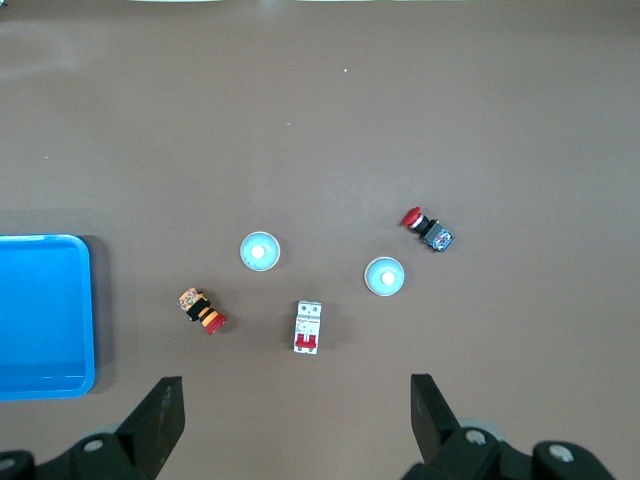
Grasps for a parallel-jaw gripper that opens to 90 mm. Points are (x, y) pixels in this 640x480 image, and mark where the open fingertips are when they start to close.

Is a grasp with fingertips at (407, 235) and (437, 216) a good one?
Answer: Yes

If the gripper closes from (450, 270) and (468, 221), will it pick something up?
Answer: No

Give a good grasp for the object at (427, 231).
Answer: [[414, 242], [437, 216]]

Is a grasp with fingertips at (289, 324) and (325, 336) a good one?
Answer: Yes

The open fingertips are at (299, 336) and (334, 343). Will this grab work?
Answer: No

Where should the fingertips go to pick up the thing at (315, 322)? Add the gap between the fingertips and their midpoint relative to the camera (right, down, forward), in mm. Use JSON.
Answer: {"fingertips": [[290, 323], [325, 327]], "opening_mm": 55, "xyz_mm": [-22, 131, 605]}

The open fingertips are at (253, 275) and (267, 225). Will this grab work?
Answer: Yes

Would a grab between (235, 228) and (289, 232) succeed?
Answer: No

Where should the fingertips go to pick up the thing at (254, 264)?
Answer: [[254, 227], [268, 274]]

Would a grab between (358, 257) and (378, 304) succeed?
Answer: No

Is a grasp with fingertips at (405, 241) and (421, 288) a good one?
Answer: No

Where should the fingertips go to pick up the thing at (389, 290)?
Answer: [[368, 295], [397, 254]]

